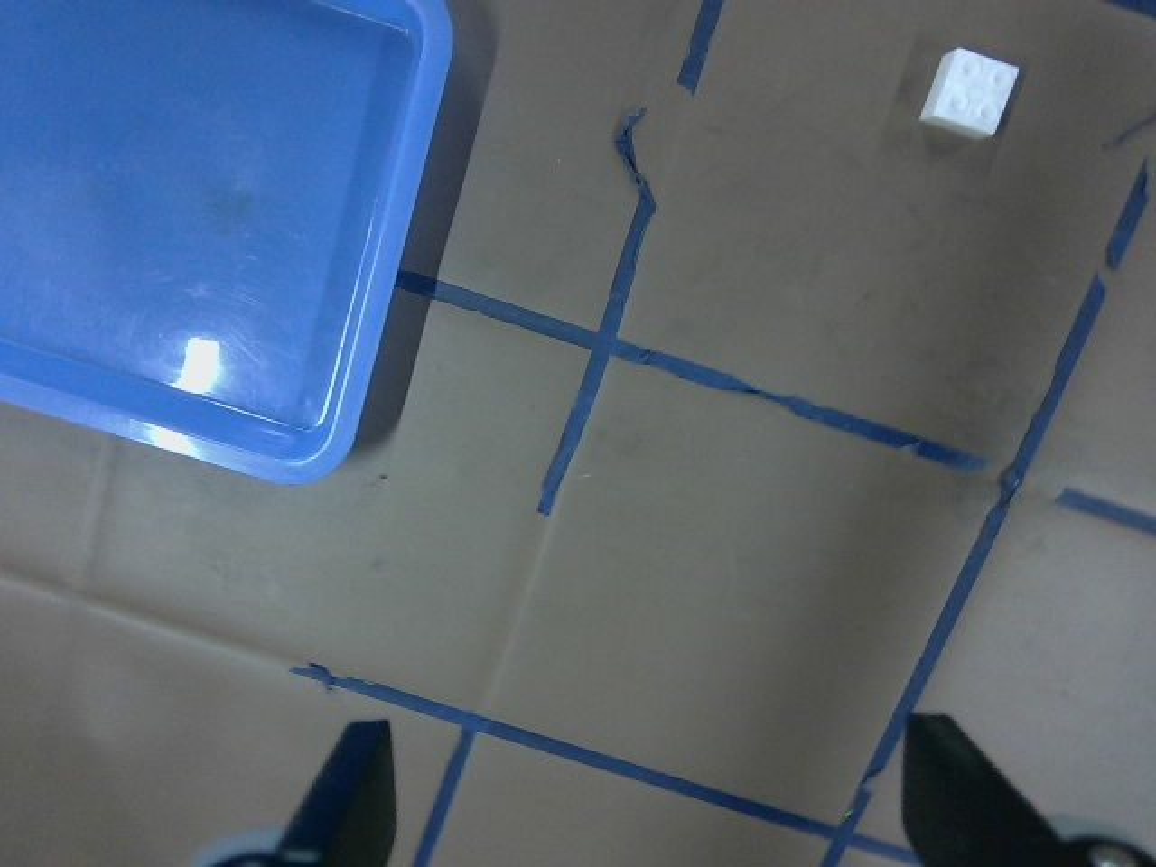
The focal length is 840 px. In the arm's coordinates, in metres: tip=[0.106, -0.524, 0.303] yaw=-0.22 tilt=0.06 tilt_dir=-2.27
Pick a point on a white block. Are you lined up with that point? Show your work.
White block: pixel (972, 85)
Where the gripper would land: (618, 448)
Gap right in the image: about 0.171 m
Gap up in the image: about 0.178 m
Image right, in the arm's axes = (cos(yaw), sin(yaw)) = (cos(-0.22), sin(-0.22)) = (0.976, -0.218)
Image up, in the arm's axes = (-sin(yaw), cos(yaw)) = (0.218, 0.976)
Move = gap right * image right + gap up * image up = 0.171 * (0.976, -0.218) + 0.178 * (0.218, 0.976) = (0.206, 0.136) m
New position = tip + move = (0.106, -0.524) + (0.206, 0.136) = (0.312, -0.388) m
Length of the move = sqrt(0.206^2 + 0.136^2) = 0.247 m
Lined up (within 0.02 m)? 0.247 >= 0.02, so no
